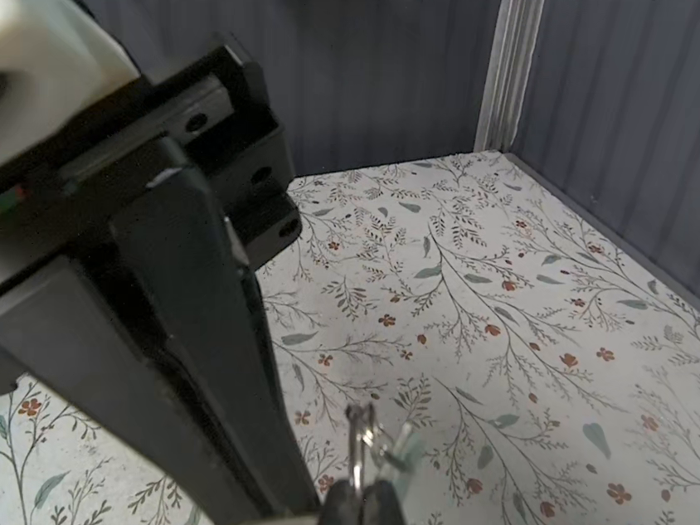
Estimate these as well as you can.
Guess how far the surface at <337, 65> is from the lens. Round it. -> Roughly 30 inches from the viewpoint.
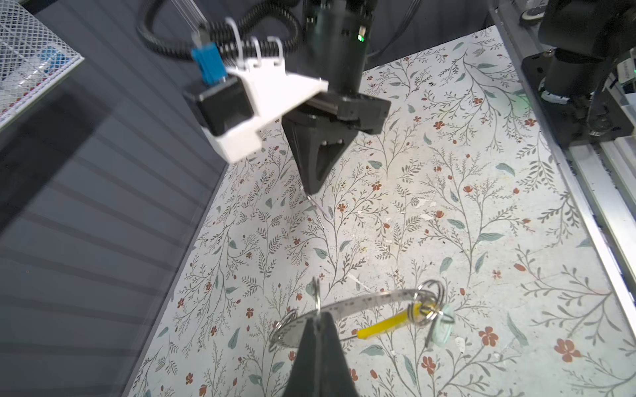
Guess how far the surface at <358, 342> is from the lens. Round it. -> Roughly 12 inches from the viewpoint.
